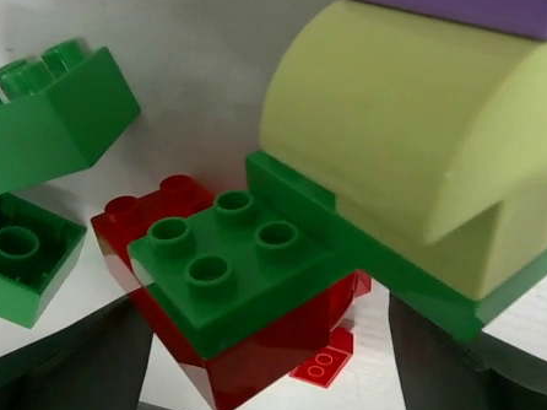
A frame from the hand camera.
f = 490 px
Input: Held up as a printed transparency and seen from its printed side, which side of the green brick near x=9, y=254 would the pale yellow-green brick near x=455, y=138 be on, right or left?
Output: Right.
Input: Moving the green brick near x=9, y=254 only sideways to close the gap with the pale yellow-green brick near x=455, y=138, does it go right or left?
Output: Right.
